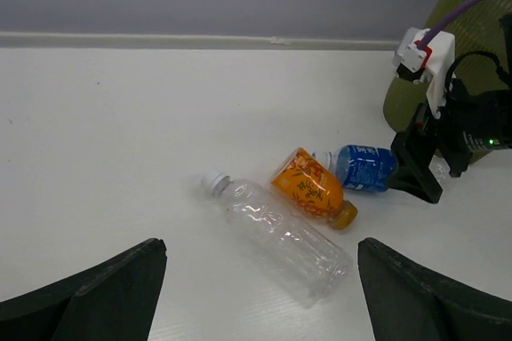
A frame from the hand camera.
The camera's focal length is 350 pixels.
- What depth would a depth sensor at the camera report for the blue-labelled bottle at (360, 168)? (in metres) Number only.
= 0.480
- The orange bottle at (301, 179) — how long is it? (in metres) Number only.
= 0.119
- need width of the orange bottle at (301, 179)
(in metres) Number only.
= 0.061
